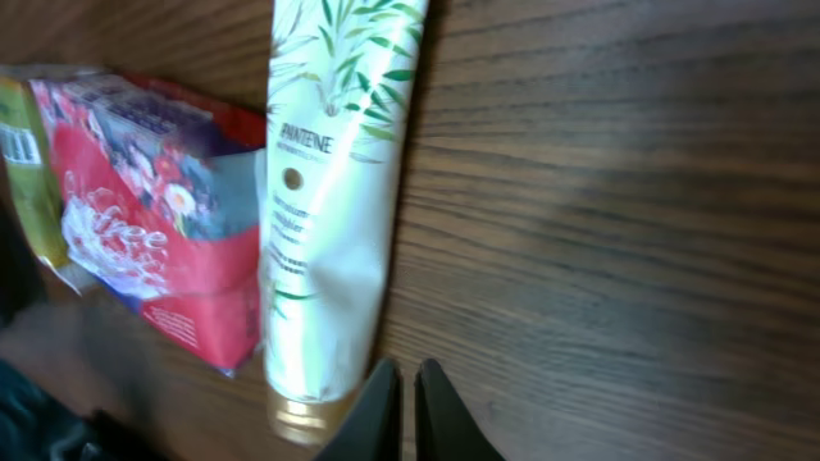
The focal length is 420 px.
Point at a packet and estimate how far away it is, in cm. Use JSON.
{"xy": [155, 146], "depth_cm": 16.2}
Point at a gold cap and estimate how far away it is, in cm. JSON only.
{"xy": [305, 423], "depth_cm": 19.2}
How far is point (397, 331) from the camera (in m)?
0.21
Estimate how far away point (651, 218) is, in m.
0.13
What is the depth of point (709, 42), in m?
0.11
